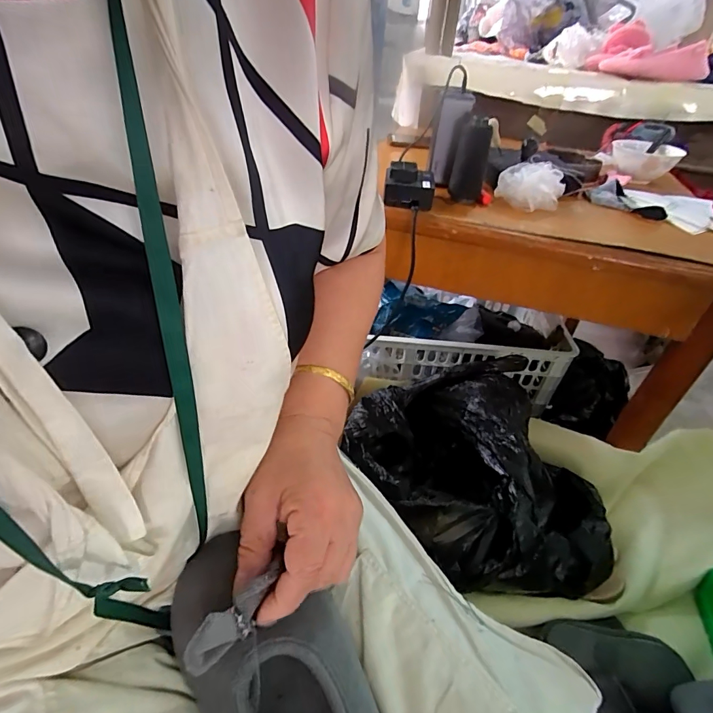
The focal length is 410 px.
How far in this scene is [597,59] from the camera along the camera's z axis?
1.025 meters

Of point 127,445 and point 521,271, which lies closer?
point 127,445

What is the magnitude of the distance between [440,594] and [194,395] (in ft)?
0.824

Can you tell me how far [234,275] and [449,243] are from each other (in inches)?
19.25

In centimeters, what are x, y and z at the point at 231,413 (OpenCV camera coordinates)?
(-6.9, 3.1, 22.7)

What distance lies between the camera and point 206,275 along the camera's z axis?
177 mm

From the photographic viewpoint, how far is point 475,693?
26.1 centimetres

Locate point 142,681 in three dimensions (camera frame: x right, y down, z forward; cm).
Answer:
(-13.2, 20.0, 25.2)

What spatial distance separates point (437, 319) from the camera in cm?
92.6

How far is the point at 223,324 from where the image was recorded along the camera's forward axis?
193mm

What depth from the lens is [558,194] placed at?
614 millimetres

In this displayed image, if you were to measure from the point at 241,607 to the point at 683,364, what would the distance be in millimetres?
687

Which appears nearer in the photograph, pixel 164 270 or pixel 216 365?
pixel 164 270

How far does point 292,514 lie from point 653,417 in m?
0.691

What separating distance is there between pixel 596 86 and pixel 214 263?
1204 millimetres

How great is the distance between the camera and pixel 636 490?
32.28 inches

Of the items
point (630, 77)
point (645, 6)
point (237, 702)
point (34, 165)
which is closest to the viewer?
point (34, 165)

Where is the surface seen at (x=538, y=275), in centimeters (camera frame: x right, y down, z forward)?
(25.9, -11.6, 58.4)

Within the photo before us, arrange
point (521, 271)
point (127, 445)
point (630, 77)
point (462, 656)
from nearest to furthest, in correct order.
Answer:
point (127, 445)
point (462, 656)
point (521, 271)
point (630, 77)

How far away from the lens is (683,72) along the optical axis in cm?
94.5

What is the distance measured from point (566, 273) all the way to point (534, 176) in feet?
0.515

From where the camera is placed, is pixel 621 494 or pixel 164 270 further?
pixel 621 494

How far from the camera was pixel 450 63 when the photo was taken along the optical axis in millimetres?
1033
